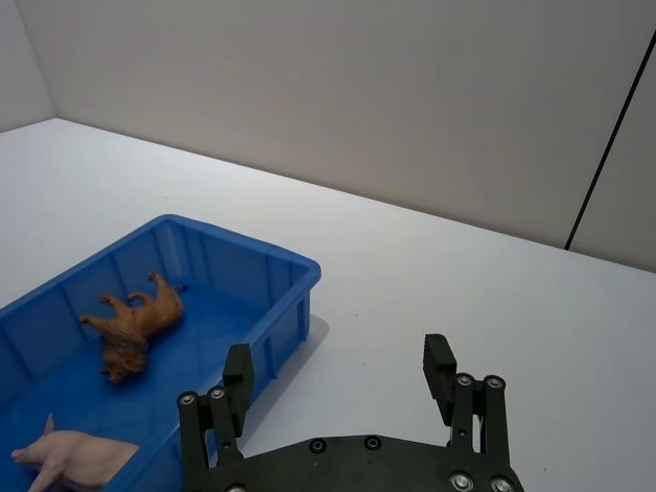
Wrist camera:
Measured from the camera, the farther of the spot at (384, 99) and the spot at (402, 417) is the spot at (384, 99).
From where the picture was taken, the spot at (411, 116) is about 49.4 cm away.
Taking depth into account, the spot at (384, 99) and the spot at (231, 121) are 25.1 cm apart.
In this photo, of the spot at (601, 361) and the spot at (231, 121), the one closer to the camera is the spot at (601, 361).
